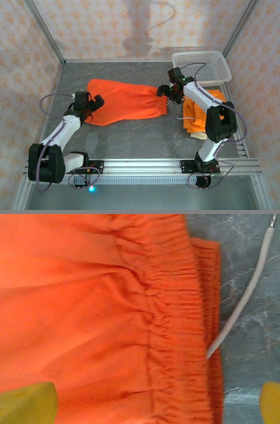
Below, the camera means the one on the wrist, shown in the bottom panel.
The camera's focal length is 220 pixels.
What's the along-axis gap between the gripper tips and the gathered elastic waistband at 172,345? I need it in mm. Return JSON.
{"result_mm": 55}
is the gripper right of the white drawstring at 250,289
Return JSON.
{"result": false}
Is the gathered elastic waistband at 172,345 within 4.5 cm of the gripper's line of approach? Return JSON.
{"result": true}
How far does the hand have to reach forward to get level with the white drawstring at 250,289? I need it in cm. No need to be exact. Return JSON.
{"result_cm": 8}
